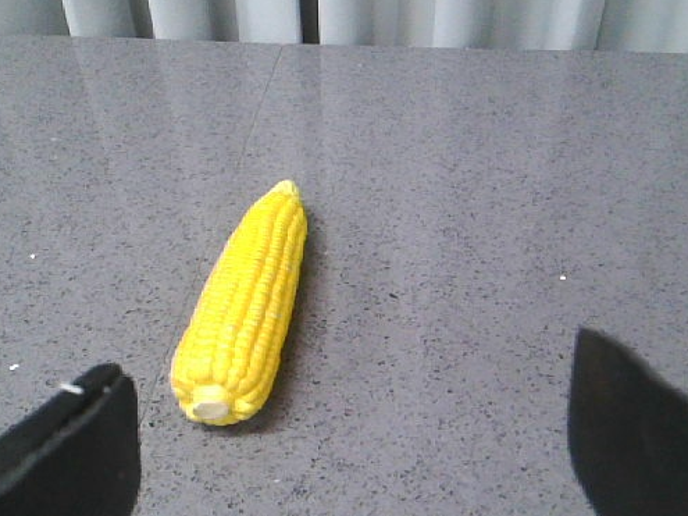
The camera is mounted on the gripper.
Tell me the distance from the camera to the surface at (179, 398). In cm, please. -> 32.9 cm
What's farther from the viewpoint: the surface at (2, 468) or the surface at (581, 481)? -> the surface at (581, 481)
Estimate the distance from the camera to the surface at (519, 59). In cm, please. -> 66.3 cm
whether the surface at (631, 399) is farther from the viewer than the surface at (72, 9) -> no
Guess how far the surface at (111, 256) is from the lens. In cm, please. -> 44.2 cm
